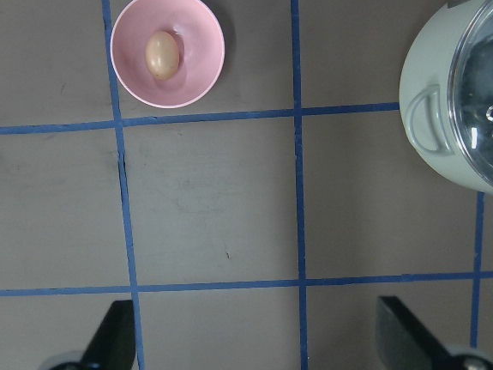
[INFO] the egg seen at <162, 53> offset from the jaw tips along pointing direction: 0.35m.
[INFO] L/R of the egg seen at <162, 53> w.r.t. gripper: Left.
